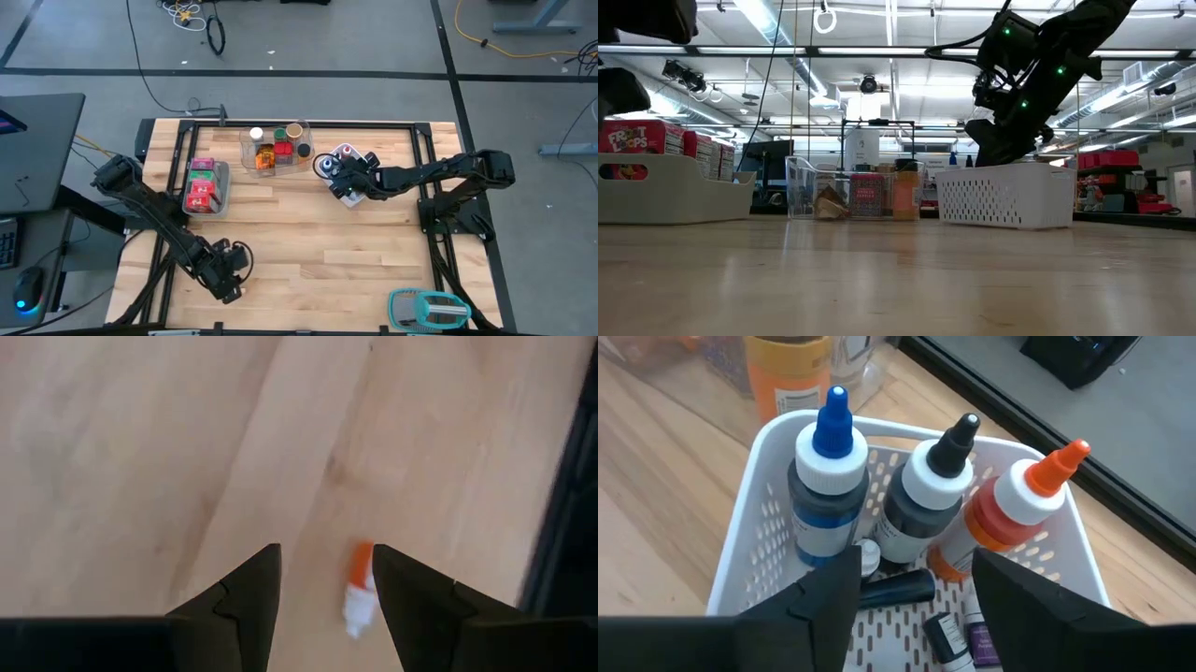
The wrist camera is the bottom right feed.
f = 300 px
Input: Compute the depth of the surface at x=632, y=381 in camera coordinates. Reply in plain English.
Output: The surface at x=632, y=381 has a depth from the camera of 0.223 meters.
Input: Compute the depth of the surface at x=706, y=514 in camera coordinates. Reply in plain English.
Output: The surface at x=706, y=514 has a depth from the camera of 0.189 meters.
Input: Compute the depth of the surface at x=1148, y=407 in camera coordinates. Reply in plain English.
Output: The surface at x=1148, y=407 has a depth from the camera of 2.038 meters.
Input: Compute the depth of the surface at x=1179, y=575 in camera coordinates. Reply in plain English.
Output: The surface at x=1179, y=575 has a depth from the camera of 0.258 meters.
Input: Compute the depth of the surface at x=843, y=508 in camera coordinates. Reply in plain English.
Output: The surface at x=843, y=508 has a depth from the camera of 0.126 meters.
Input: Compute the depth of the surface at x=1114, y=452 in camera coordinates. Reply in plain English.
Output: The surface at x=1114, y=452 has a depth from the camera of 1.722 meters.
